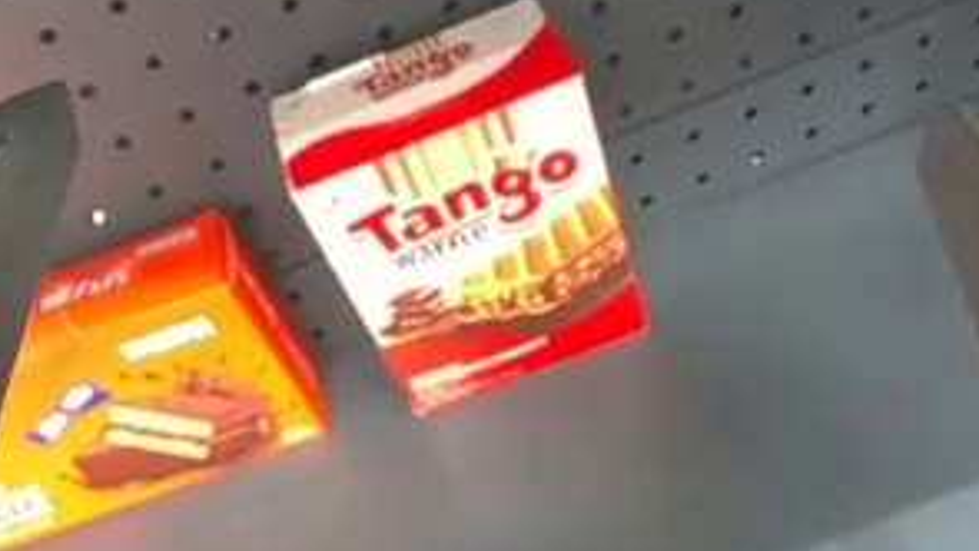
Could you tell me the width of the red-and-white cardboard wafer box located at 436,141 in centimeters? Return JSON. -> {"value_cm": 8.8}
What's the distance to the red-and-white cardboard wafer box located at 436,141 from the camera position in centimeters? Return JSON. -> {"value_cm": 30.9}
What's the z-distance of the orange box located at 164,393 from the camera in centimeters? Return JSON. -> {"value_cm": 36.0}
